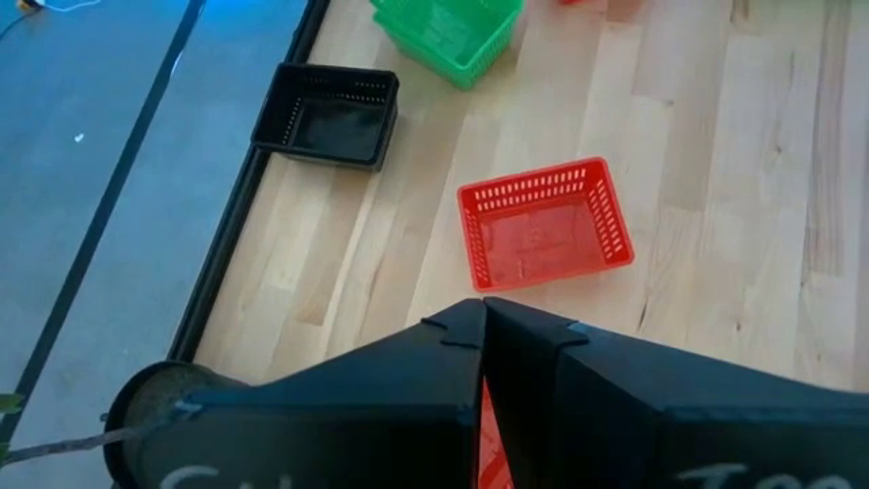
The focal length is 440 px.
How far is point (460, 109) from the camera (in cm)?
55.9
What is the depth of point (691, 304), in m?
0.458
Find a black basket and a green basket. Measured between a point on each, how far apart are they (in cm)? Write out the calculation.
Black basket: pixel (330, 107), depth ≈ 57.0 cm
Green basket: pixel (451, 33), depth ≈ 58.8 cm
Offset across the image ≈ 19.0 cm
Depth offset = 58.8 − 57.0 = 1.8 cm
Straight-line distance = √(offset across the image² + depth offset²) = √(19.0² + 1.8²) = 19.1 cm
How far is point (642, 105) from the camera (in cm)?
52.7
